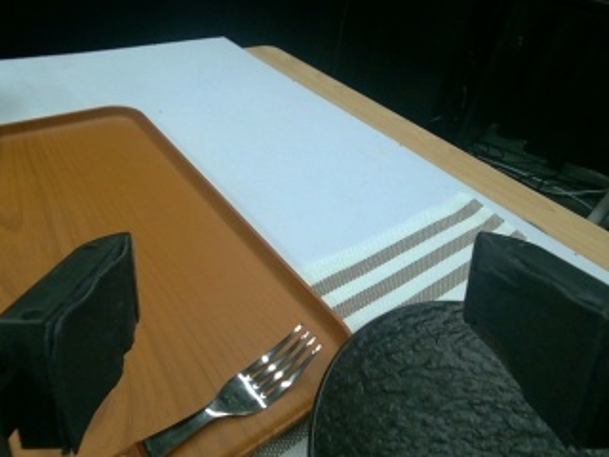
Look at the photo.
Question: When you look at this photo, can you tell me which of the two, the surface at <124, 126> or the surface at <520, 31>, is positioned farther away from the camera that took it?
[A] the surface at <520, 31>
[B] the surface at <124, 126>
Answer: [A]

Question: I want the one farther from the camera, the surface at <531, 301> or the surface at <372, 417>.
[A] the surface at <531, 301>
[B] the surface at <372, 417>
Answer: [B]

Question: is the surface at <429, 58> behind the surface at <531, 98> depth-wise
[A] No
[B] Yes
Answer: [A]

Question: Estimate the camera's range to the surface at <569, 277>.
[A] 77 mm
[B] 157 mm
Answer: [A]

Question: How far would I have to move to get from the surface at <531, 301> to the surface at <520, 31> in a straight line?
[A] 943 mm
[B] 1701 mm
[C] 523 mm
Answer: [B]

